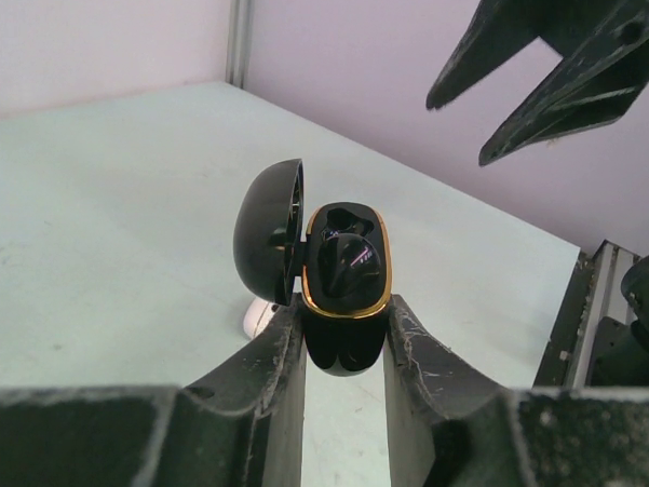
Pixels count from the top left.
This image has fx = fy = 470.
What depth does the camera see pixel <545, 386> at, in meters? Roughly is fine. 0.42 meters, roughly.
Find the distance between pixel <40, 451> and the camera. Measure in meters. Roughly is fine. Roughly 0.03 meters from the viewpoint.
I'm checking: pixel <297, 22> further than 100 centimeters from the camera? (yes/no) No.
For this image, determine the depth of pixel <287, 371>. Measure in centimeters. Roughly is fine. The camera is 9 centimeters from pixel <287, 371>.
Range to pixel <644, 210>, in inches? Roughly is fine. The camera is 24 inches from pixel <644, 210>.
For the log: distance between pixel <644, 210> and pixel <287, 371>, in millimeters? Roughly 704 millimeters in a straight line.
